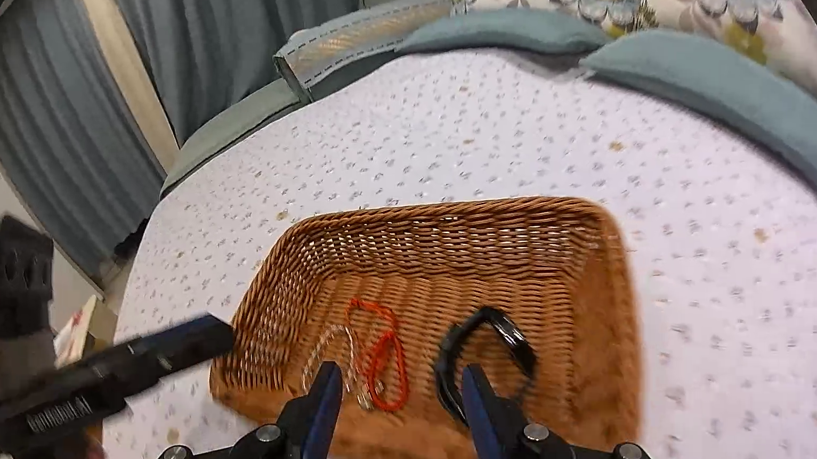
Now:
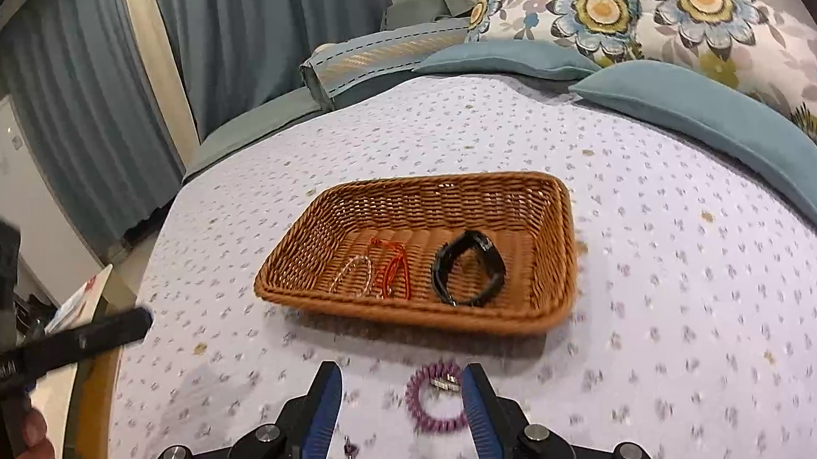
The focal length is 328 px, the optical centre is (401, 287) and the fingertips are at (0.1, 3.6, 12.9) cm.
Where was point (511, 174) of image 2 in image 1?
[539, 203]
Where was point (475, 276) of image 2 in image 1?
[494, 361]
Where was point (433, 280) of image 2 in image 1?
[437, 378]
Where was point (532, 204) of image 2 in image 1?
[569, 244]
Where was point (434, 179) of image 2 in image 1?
[429, 211]
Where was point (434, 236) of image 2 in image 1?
[435, 288]
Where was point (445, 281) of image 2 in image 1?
[454, 382]
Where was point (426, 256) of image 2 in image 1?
[426, 324]
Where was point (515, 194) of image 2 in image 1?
[543, 230]
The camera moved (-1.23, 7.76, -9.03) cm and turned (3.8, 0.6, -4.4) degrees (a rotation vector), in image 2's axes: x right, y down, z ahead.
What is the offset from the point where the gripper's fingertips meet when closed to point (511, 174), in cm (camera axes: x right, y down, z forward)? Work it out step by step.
In image 1: (539, 203)
Lens distortion: too large to triangulate
Estimated depth ≈ 31.2 cm
Right of the camera ≈ 11.4 cm
Down from the camera ≈ -11.7 cm
From the fingertips = (right, down, depth) - fingertips = (11.4, -11.7, 31.2) - (0.1, 3.6, 12.9) = (11.3, -15.3, 18.3) cm
Between the fingers? no
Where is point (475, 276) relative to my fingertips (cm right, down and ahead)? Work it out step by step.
In image 1: (494, 361)
Lens distortion: small
With the camera's turn undone = (494, 361) rotated by (-3.8, -0.6, 4.4) degrees = (485, 391)
Shift in y = 391 - 276 = 115 px
Pixels from centre = 391 - 287 = 104 px
Depth = (focal length · move down - pixels from centre · move ahead) / shift = (328 · 7.76 - 104 · (-9.03)) / 115 = (2545.28 - (-939.12)) / 115 = 3484.4 / 115 = 30.3 cm
Right of the camera ≈ 7.0 cm
Down from the camera ≈ -1.0 cm
From the fingertips = (right, down, depth) - fingertips = (7.0, -1.0, 30.3) - (0.1, 3.6, 12.9) = (6.9, -4.6, 17.4) cm
Between the fingers? no
